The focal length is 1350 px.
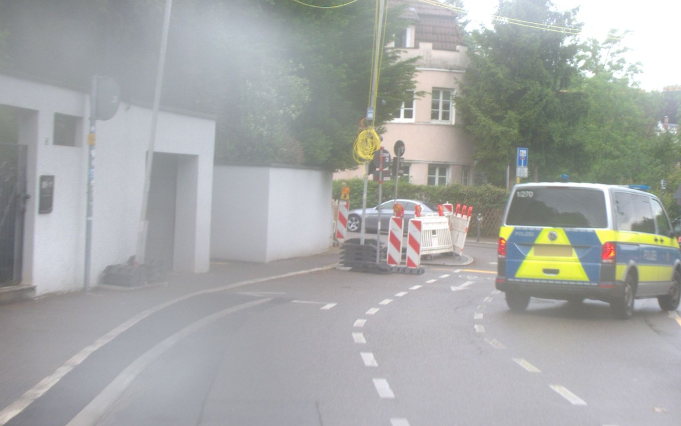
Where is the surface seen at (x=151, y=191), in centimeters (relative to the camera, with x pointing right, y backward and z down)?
(-295, -2107, -34)

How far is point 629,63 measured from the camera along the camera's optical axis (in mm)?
75098

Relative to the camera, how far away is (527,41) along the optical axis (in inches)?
2118

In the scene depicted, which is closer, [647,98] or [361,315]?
[361,315]

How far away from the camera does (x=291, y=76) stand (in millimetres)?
29891

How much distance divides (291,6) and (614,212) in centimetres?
1362

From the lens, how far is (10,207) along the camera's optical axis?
15894 mm

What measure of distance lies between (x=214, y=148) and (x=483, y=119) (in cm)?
3193

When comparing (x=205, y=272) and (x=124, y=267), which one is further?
(x=205, y=272)

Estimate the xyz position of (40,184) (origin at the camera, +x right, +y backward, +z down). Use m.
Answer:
(-3.72, -16.69, -0.35)

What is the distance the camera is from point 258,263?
27462mm

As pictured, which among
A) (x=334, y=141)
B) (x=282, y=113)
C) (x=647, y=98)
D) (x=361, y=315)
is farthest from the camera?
(x=647, y=98)

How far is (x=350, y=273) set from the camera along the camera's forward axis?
88.2ft

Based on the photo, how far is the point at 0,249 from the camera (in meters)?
15.3

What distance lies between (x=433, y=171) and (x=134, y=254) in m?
35.8

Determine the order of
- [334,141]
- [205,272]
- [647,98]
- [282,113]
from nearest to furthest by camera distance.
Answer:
[205,272]
[282,113]
[334,141]
[647,98]

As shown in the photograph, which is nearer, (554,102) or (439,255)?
(439,255)

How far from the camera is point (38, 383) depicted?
33.5 feet

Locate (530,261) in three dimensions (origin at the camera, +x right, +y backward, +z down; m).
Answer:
(2.69, -19.11, 0.68)

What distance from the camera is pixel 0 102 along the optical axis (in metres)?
15.1

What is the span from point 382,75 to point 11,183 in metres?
17.4

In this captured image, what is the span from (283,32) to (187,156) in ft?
22.7

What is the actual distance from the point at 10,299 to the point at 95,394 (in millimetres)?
5889
